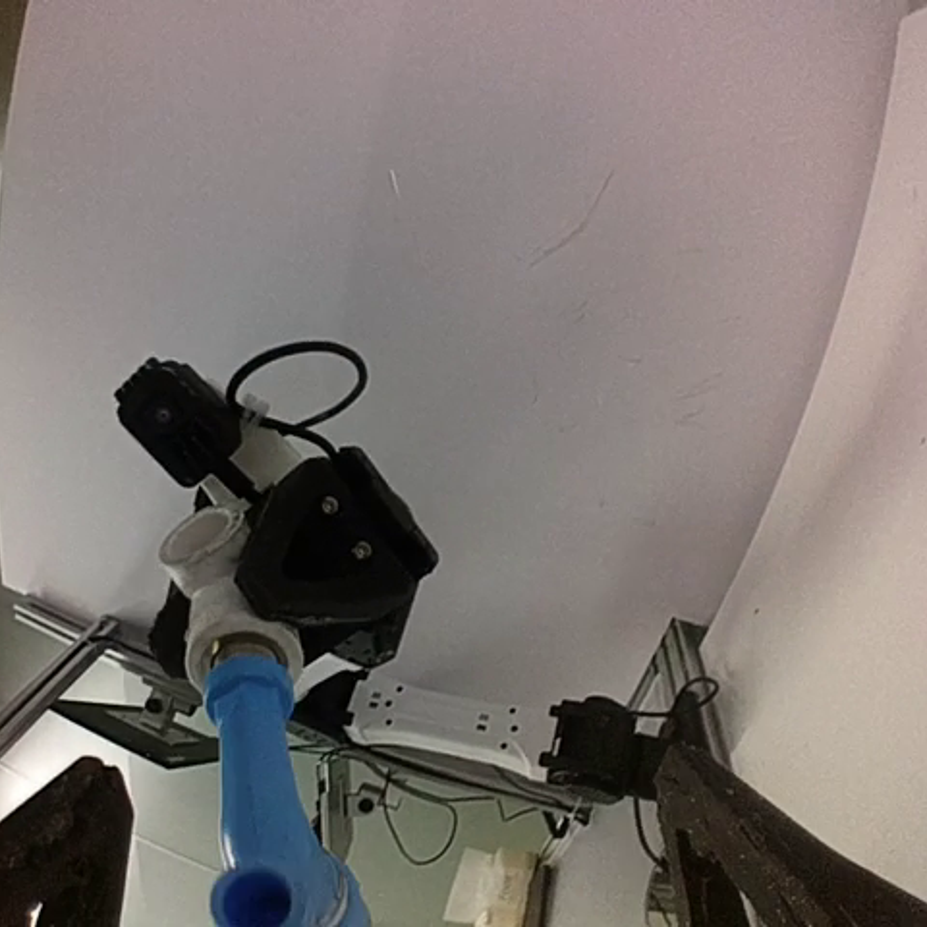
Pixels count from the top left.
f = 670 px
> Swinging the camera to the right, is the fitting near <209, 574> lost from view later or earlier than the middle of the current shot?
earlier
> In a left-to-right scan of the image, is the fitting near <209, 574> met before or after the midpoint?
before
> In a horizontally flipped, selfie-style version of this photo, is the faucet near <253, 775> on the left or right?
right
